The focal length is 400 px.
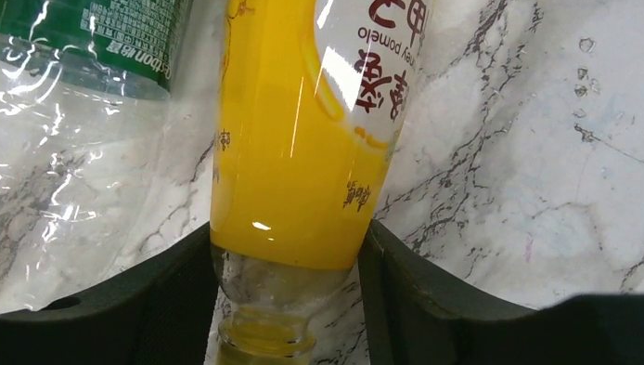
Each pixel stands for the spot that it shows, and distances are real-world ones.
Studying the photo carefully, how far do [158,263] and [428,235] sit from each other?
0.101 metres

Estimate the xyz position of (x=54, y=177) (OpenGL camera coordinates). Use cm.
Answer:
(-11.0, 0.2, -16.1)

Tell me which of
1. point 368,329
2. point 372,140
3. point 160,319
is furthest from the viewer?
point 368,329

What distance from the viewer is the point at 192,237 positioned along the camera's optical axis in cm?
12.2

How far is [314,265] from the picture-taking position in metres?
0.113

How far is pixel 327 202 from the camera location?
11.0 centimetres

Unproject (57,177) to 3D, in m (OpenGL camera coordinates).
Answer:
(-0.108, 0.002, -0.161)

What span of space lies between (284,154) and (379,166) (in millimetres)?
29

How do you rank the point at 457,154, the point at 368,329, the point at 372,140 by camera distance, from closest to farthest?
1. the point at 372,140
2. the point at 368,329
3. the point at 457,154

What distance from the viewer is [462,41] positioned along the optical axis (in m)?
0.162

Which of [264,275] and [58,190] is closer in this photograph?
[264,275]

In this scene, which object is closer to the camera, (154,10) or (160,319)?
(160,319)

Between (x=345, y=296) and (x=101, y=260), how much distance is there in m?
0.098

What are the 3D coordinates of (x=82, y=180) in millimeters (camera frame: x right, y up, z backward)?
(-98, 1, -160)

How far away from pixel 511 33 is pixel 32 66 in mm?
168

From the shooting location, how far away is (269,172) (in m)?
0.107

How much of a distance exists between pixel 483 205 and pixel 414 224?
0.090 feet

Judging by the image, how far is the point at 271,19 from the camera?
0.104 meters

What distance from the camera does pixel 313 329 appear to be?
0.510 ft

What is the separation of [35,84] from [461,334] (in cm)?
12.6

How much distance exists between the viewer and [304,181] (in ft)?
0.352

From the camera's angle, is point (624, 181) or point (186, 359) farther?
point (624, 181)

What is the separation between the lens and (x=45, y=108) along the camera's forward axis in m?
0.118
